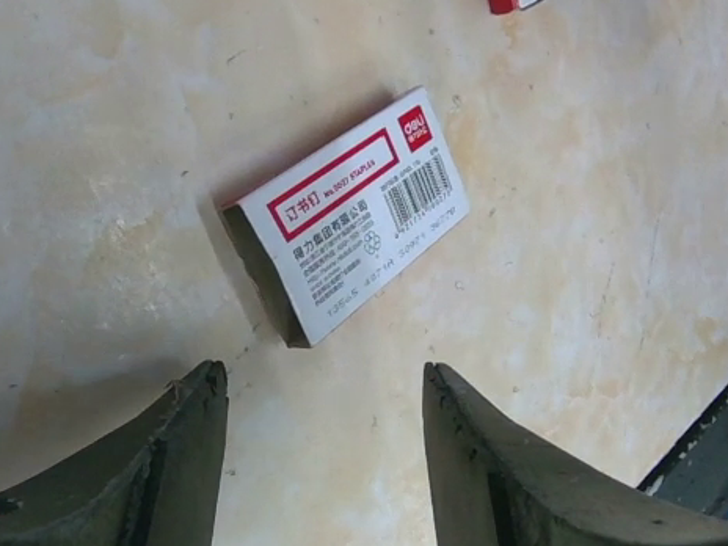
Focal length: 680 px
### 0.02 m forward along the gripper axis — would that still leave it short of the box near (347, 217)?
Yes.

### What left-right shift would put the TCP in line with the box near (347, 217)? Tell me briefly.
Roughly 0.006 m right for the box near (347, 217).

